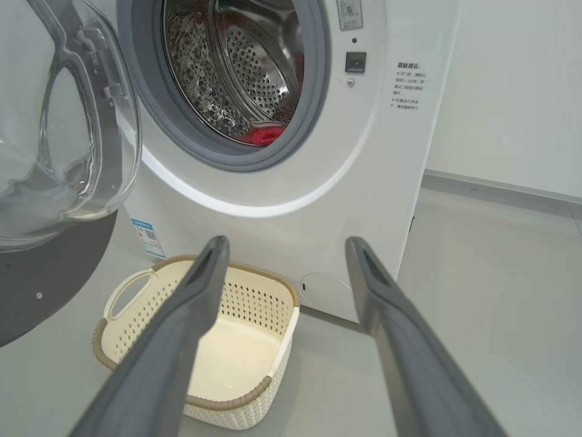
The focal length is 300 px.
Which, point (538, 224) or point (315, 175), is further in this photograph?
point (538, 224)

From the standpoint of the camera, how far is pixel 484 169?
2.827ft

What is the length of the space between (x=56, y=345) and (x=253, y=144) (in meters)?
0.555

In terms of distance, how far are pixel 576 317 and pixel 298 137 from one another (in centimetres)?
66.8

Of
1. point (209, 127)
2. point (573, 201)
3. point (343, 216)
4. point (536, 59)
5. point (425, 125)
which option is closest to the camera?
point (425, 125)

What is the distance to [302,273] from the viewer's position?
529mm

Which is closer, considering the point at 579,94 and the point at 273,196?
the point at 273,196

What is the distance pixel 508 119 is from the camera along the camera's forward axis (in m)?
0.777

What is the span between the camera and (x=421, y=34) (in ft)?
0.964

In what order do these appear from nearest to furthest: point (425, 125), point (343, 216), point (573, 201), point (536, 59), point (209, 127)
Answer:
point (425, 125)
point (343, 216)
point (209, 127)
point (536, 59)
point (573, 201)

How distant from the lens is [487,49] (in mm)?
722

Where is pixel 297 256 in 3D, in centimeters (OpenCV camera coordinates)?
(1.1, 6.4, 51.1)

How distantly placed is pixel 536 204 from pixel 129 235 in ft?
3.980

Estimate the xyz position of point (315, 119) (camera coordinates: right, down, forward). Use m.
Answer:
(0.031, -0.127, 0.394)

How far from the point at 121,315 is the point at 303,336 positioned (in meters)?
0.324

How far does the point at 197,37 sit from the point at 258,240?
1.742 ft

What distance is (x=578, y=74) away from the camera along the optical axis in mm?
676

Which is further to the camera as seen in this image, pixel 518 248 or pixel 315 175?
pixel 518 248

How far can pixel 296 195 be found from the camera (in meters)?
0.461

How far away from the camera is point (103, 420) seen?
0.049 metres

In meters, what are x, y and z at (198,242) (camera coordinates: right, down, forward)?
(-0.189, 0.047, 0.596)

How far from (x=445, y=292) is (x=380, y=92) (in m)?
0.495

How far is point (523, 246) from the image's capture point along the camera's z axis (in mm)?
771
